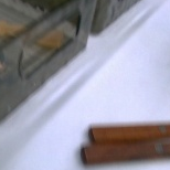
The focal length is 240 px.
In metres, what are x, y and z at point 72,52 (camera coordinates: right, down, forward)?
(-0.014, -0.034, 0.257)

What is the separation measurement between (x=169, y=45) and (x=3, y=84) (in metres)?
0.22

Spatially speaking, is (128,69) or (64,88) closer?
(64,88)

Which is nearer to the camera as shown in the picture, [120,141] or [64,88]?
[120,141]

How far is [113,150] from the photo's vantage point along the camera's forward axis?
0.19 meters

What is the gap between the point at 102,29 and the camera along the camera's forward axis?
12.03 inches

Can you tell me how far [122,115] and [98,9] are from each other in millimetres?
127

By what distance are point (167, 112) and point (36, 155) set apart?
0.429ft

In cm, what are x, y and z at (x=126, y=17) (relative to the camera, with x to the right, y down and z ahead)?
(5.5, -9.3, 35.0)

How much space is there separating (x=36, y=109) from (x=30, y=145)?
36mm

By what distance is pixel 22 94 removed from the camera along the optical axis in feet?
0.67

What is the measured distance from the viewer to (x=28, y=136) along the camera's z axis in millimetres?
192

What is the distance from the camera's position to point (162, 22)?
354 mm

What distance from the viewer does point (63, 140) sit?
19.6 centimetres

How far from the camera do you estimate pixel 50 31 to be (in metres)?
0.20

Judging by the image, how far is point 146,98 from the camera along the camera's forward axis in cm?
24.7

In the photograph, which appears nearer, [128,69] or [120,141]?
[120,141]

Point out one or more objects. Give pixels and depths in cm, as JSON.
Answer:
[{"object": "handles", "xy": [131, 140], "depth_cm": 19.8}]
